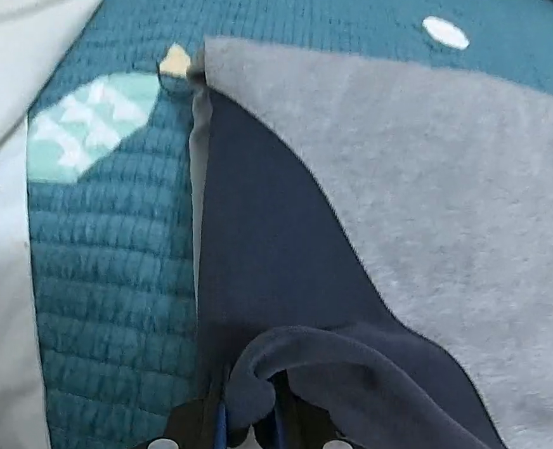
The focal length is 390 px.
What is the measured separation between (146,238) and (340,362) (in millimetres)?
103

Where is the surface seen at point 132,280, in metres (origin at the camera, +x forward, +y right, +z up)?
(0.164, -0.064, -0.024)

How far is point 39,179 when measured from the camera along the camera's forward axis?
0.179 m

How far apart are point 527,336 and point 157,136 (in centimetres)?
20.2

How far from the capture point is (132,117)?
0.651 ft

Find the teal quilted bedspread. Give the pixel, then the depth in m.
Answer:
(115,276), 0.163 m

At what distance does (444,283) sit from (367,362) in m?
0.049

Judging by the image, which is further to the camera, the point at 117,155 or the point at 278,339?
the point at 117,155

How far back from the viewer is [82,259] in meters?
0.164

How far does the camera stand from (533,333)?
0.460 feet

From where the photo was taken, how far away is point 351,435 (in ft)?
0.382

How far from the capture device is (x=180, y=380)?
0.150 m

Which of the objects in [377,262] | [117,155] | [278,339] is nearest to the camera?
[278,339]

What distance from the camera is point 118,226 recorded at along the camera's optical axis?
0.172 m

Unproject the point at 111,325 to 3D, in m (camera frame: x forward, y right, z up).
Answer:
(0.155, -0.072, -0.043)

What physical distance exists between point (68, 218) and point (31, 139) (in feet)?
0.205

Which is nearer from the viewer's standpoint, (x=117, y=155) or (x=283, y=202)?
(x=283, y=202)

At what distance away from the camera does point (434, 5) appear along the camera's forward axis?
0.960ft
